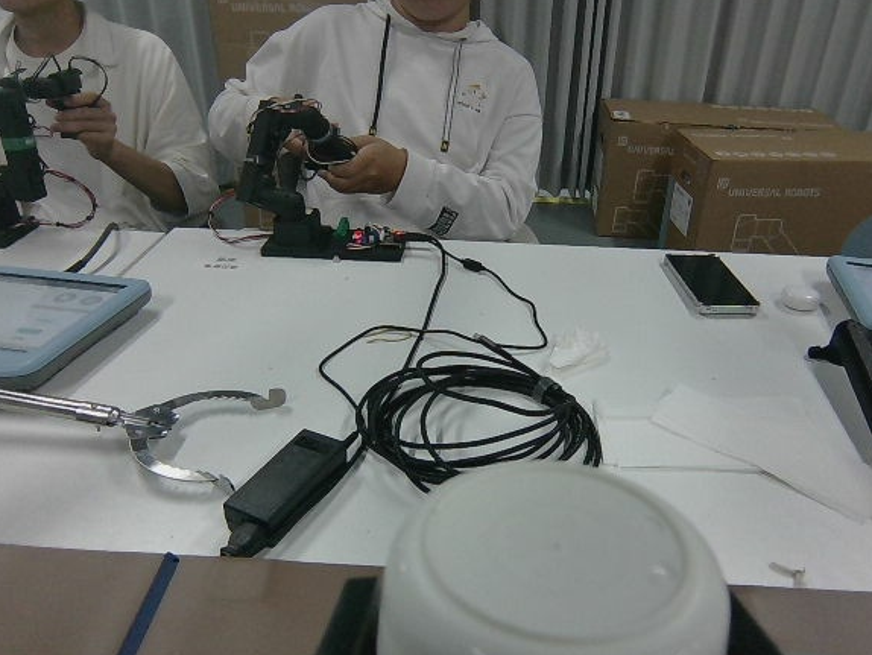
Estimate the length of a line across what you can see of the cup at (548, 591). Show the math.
Real size ≈ 5.5 cm
Opposite edges: (383, 591), (726, 591)
Size in the image = 726 − 383 = 343 px
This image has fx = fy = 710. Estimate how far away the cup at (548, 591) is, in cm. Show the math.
Distance = focal length × real size / size in the image = 710 × 5.5 / 343 = 11.4 cm
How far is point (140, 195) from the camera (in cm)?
133.8
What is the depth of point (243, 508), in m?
0.541
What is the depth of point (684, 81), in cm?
303.3
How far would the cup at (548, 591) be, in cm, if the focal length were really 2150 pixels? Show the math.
Distance = focal length × real size / size in the image = 2150 × 5.5 / 343 = 34.5 cm
